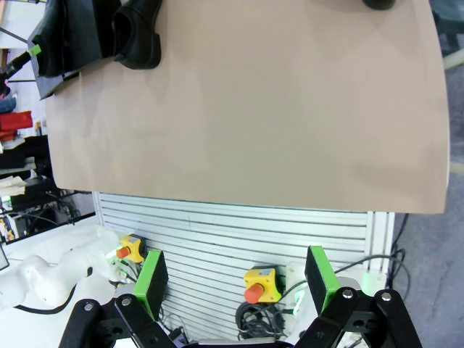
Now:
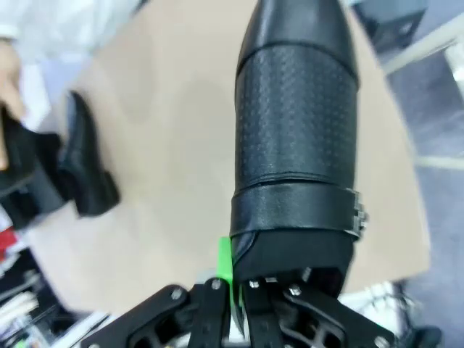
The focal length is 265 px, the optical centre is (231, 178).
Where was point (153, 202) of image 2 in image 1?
[191, 69]
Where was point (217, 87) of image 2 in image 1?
out of view
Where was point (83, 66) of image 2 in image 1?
out of view
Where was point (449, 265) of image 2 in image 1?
[432, 293]
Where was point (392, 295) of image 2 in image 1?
[387, 261]
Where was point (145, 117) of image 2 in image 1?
out of view
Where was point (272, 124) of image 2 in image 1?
out of view
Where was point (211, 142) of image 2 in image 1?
[268, 22]
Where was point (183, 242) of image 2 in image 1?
[205, 114]
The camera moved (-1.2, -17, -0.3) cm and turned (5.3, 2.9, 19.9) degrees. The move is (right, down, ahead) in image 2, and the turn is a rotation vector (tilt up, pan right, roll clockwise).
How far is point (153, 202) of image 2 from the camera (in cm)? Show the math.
Same point in image 1: (191, 69)
Lens distortion: too large to triangulate
Depth by eye: about 49.0 cm
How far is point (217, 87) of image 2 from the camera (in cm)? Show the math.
Same point in image 1: out of view, so can't triangulate
Depth by eye: about 38.1 cm
